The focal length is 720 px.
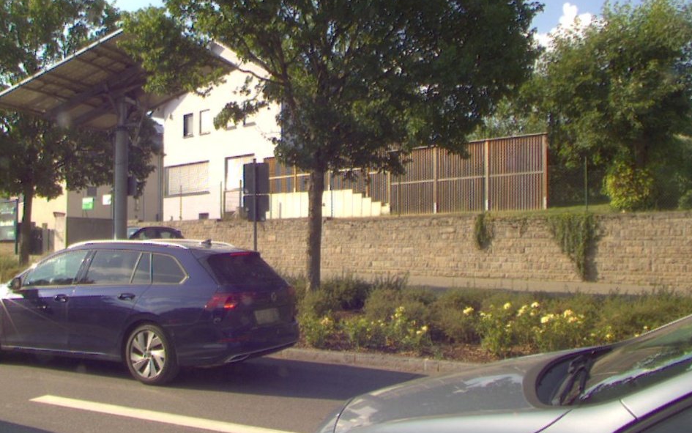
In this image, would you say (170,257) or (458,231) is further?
(458,231)

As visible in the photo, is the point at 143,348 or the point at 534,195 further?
the point at 534,195

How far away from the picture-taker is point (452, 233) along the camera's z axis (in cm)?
2519

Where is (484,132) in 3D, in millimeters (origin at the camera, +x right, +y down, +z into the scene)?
(1992, -1185, 11228)

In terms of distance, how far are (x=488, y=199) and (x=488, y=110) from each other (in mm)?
16442

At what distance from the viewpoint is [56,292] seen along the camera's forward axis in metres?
7.78

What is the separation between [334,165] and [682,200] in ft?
47.0

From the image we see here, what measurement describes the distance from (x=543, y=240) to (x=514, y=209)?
10.6 ft

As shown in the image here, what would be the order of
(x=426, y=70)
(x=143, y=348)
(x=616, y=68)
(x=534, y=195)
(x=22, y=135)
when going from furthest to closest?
(x=534, y=195) > (x=616, y=68) > (x=22, y=135) > (x=426, y=70) > (x=143, y=348)

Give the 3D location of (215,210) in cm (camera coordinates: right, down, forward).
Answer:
(-741, -32, 4014)

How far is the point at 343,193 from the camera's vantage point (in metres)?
31.5

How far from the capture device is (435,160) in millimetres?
28248

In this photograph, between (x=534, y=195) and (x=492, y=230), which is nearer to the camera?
(x=492, y=230)

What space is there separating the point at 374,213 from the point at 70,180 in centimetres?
1402

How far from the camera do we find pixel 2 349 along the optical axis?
8.08m

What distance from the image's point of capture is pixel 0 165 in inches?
741

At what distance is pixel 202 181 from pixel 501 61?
3299 cm

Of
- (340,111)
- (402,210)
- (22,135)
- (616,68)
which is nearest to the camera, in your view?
(340,111)

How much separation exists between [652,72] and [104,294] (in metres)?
20.0

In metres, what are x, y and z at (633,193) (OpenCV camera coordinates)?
(8.36, -0.64, 23.13)

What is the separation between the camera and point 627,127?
22.7 metres

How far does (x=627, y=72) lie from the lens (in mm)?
23567

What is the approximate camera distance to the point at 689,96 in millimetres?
23318
